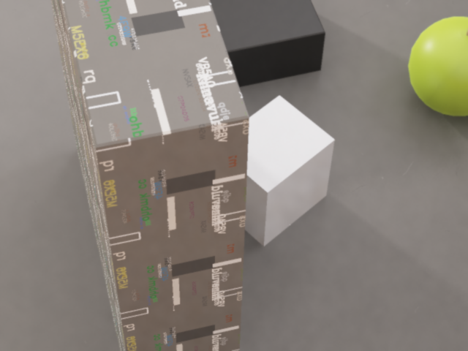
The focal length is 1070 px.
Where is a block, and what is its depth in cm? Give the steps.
Location: (284, 169)
Endpoints: (287, 226), (293, 106)
Apparent span = √((293 − 287)² + (226 − 106)²) = 120 px
Physical span ≈ 7.9 cm
Depth = focal length × physical span / apparent span = 1070 × 7.9 / 120 = 70.4 cm
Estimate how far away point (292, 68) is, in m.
0.763
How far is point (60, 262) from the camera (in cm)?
67.9
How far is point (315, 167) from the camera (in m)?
0.668
